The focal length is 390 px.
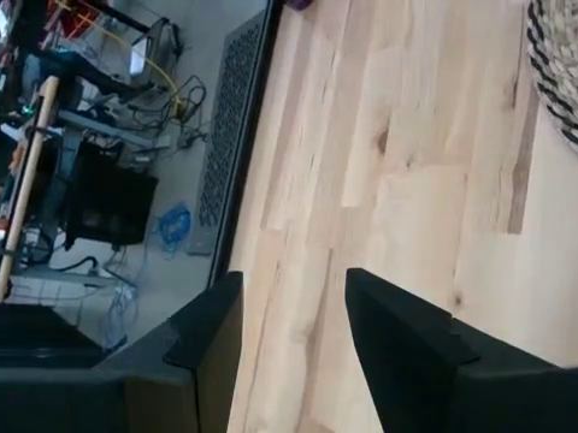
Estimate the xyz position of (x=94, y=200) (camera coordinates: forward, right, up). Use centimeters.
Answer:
(241.5, -124.9, 10.5)

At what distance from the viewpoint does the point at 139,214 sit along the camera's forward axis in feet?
8.532

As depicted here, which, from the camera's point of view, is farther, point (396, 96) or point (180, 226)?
point (180, 226)

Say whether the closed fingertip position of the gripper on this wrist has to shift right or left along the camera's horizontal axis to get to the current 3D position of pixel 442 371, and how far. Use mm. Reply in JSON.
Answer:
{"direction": "right", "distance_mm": 22}

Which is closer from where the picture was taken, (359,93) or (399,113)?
(399,113)

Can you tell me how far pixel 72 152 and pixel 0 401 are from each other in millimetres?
2831

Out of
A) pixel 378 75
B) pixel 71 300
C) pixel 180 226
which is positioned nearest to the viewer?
pixel 378 75

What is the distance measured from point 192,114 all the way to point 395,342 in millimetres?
2542

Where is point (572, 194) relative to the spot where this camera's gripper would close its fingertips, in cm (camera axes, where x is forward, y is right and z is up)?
(17.2, 19.3, 3.5)

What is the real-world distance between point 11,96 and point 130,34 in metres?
1.293

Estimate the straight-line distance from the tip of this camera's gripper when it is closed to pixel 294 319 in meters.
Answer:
0.345

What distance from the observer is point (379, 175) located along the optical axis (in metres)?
0.402

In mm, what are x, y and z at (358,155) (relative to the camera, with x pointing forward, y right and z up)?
(427, 74, 65)

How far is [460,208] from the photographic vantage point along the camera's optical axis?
33.5cm

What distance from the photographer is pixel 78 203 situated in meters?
2.358

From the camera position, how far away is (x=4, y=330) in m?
2.467

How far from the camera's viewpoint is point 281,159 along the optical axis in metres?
0.520

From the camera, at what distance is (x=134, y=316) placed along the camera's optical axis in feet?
8.008

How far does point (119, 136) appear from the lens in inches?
106.72

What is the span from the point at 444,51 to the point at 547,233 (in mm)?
196

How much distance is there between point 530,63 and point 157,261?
233.0 cm

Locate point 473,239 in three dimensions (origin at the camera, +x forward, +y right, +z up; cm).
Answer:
(32.2, 14.7, -1.9)

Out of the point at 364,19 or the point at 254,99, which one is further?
the point at 254,99

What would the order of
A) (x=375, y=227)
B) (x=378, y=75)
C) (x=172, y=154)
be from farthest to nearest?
(x=172, y=154)
(x=378, y=75)
(x=375, y=227)

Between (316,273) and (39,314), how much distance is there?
11.436 ft

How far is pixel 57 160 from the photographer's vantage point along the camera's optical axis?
7.870ft

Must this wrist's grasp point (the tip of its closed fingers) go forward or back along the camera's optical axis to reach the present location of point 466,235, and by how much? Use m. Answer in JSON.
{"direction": "forward", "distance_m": 0.217}
